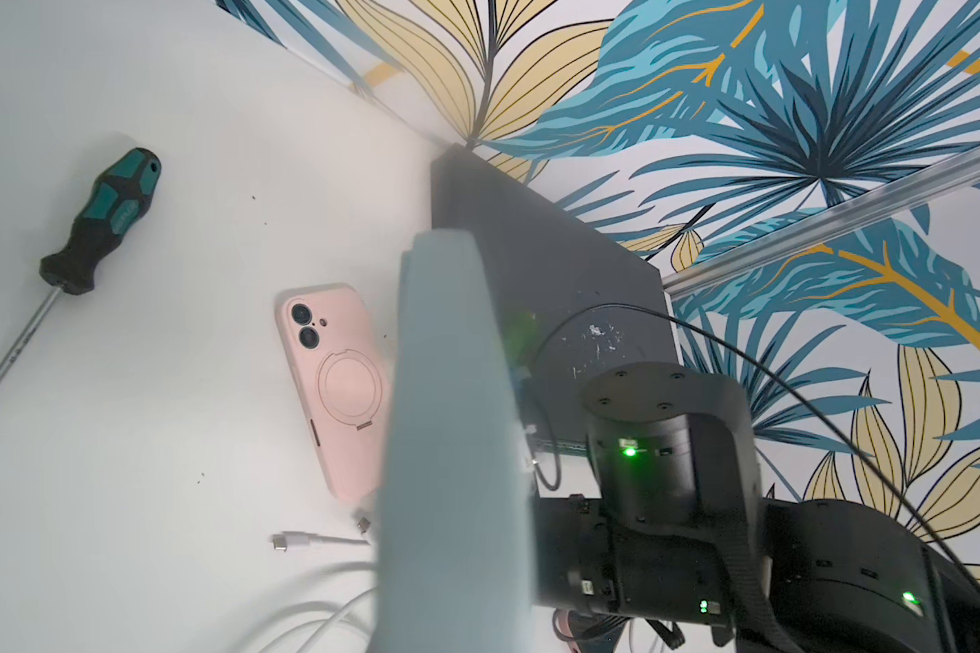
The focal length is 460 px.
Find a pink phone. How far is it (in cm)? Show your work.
Location: (324, 324)
Opposite edges: (314, 289), (374, 491)
Size in pixels = sqrt((374 - 314)^2 + (491 - 289)^2) = 211 px
Real size: about 15.3 cm
Depth = focal length * real size / size in pixels = 460 * 15.3 / 211 = 33.4 cm
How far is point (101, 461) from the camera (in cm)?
25.6
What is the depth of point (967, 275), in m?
0.602
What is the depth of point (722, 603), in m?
0.197
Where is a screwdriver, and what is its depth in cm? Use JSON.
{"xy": [122, 187], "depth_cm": 27.8}
